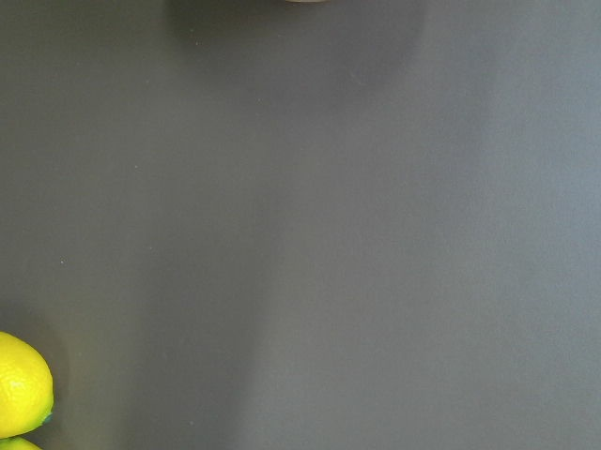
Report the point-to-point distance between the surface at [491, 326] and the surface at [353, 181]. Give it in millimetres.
153 mm
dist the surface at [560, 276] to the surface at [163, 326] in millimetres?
308 mm
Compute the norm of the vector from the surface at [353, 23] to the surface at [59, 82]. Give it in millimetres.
241 mm
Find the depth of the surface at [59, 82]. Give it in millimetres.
351 mm
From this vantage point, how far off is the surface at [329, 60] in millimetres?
342 mm
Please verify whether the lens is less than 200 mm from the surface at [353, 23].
No
